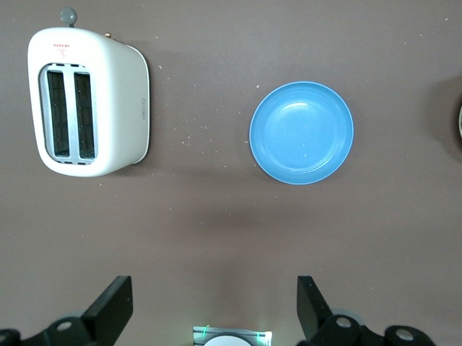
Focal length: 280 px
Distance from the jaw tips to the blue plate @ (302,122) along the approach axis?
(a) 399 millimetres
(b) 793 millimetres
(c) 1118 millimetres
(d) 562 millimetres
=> (a) 399 millimetres
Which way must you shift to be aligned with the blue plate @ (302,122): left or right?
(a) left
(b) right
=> (b) right
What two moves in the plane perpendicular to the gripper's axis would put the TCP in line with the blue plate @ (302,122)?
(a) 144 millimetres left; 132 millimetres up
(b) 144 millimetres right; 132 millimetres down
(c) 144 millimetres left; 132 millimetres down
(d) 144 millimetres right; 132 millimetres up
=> (d) 144 millimetres right; 132 millimetres up
